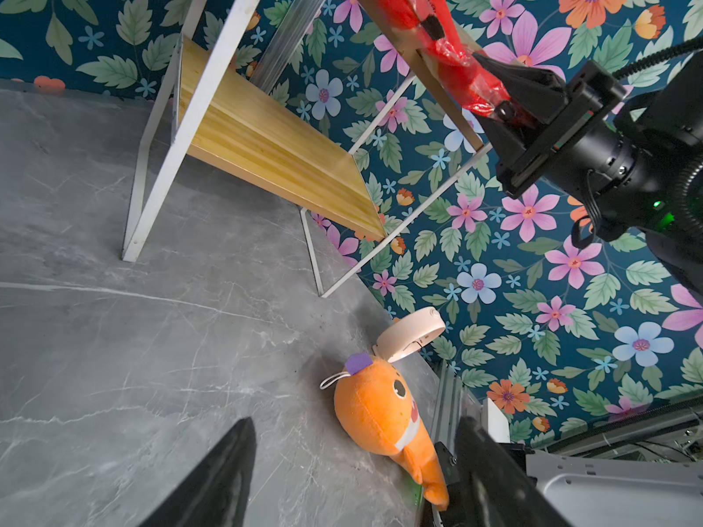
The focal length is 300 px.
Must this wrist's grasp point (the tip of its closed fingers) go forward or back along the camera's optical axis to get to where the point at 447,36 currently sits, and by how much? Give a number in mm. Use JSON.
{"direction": "forward", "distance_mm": 93}

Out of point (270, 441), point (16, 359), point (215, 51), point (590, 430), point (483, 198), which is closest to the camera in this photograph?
point (215, 51)

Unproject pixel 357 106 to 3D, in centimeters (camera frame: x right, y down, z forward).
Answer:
(1.4, -30.7, 61.7)

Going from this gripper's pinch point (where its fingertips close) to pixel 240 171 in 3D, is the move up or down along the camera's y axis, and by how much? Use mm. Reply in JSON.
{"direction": "up", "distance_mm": 136}

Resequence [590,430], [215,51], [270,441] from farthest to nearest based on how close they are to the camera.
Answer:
1. [590,430]
2. [270,441]
3. [215,51]

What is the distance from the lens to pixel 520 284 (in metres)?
0.59

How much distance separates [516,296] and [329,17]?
650mm

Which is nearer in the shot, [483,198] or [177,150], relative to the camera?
[177,150]

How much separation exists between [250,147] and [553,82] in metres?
0.28

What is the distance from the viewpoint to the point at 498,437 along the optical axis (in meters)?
0.08

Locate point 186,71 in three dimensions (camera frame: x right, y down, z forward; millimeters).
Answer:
(-173, -189, 316)

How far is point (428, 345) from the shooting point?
2.364 ft

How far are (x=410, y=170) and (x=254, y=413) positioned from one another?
0.50m

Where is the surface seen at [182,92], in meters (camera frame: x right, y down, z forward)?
(-0.162, -0.155, 0.289)

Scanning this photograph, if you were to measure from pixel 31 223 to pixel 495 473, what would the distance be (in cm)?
41.6

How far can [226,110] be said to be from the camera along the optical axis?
1.072ft

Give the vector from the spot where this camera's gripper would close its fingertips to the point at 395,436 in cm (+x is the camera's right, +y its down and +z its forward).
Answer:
(5.0, 13.8, 24.8)

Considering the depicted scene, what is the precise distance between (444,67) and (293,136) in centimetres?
25.5

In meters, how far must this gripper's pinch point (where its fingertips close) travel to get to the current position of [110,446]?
0.26

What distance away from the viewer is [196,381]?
1.022ft

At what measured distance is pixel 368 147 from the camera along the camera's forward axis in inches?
25.05

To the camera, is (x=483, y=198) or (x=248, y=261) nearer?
(x=248, y=261)

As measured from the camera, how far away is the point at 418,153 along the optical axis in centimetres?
59.9

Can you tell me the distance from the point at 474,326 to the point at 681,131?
0.49 m

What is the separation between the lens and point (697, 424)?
0.51m

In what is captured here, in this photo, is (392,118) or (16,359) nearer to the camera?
(16,359)

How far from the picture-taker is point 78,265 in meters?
0.30
